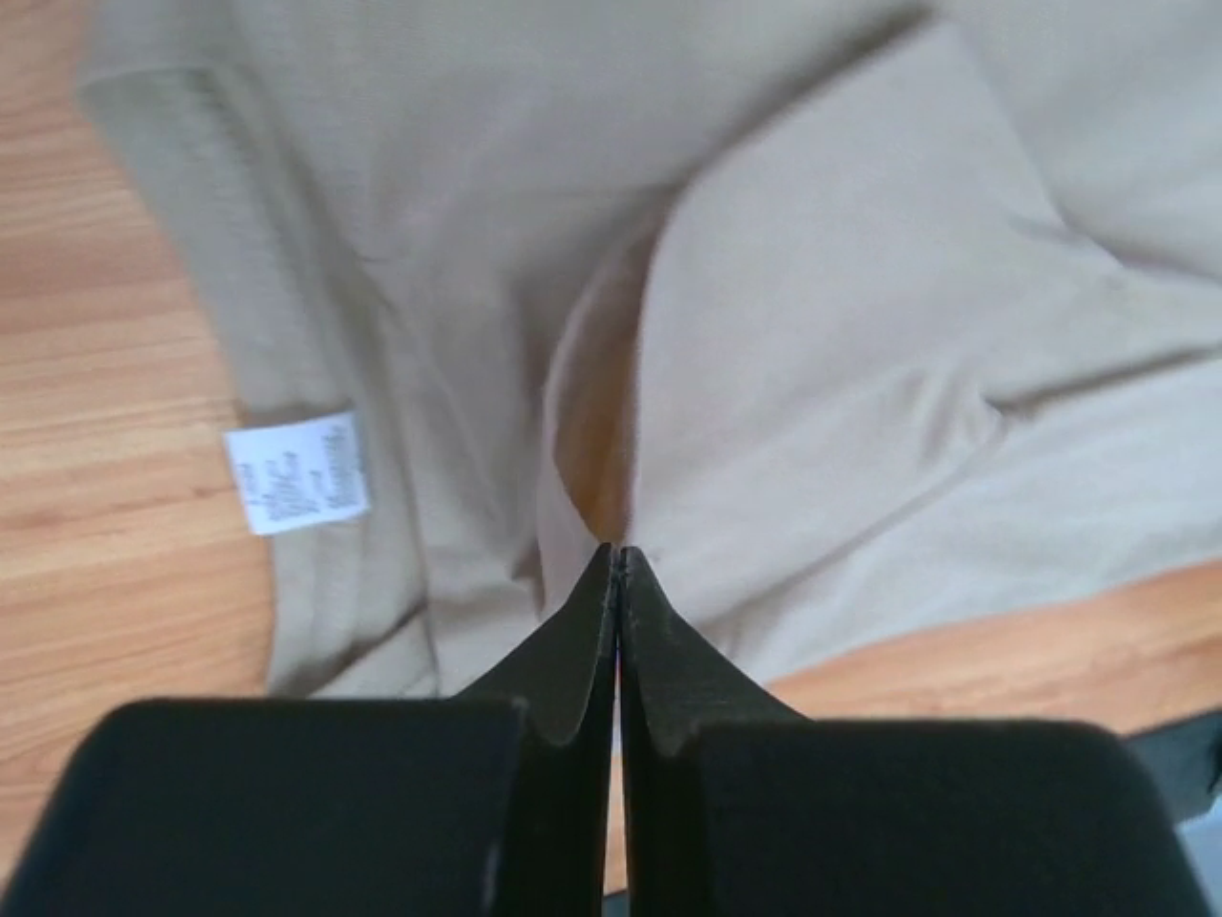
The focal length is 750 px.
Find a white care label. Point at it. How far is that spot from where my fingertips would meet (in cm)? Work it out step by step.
Where the fingertips would meet: pixel (618, 566), depth ≈ 14.9 cm
White care label: pixel (298, 472), depth ≈ 18.9 cm
Ahead = object depth - fingertip depth = 18.9 - 14.9 = 4.0 cm
Right of the fingertips ≈ -8.1 cm
Down from the fingertips ≈ -1.8 cm
Distance = √(ahead² + right² + down²) = √(4.0² + (-8.1)² + (-1.8)²) = 9.2 cm
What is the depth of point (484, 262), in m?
0.176
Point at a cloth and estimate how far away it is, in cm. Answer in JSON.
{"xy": [923, 295], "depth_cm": 20.7}
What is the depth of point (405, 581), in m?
0.221
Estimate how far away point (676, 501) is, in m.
0.224
